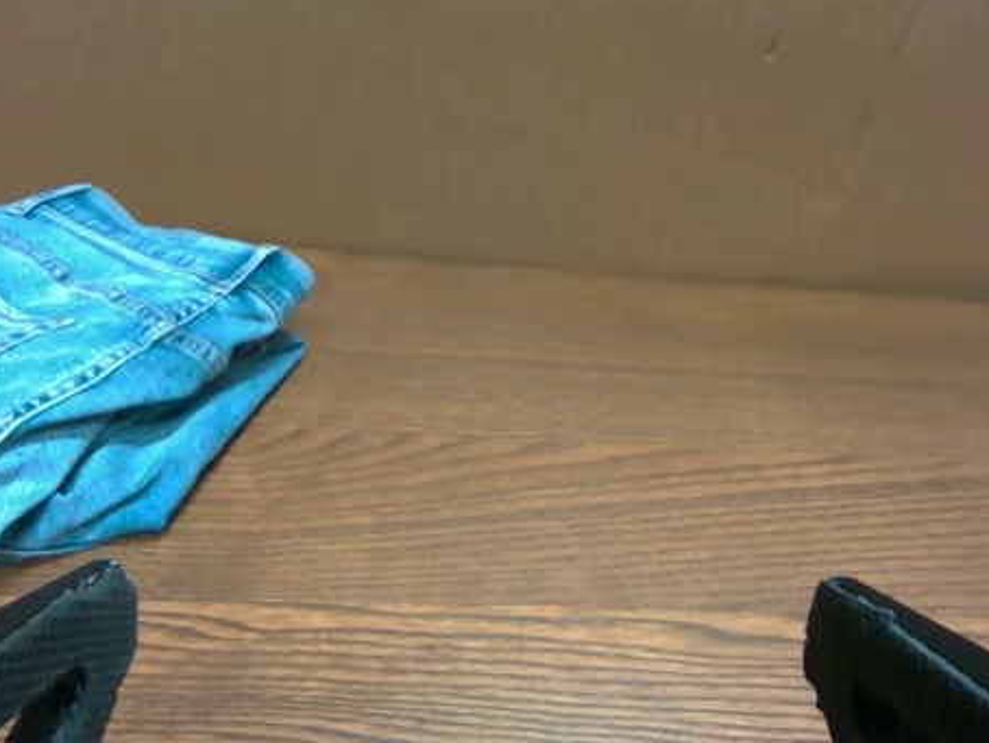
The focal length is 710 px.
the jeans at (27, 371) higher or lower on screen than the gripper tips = Higher.
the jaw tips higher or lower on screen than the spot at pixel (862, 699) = Higher.
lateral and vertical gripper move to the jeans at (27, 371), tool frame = 19.8 cm to the left, 7.1 cm down.
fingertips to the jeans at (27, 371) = 29.2 cm.
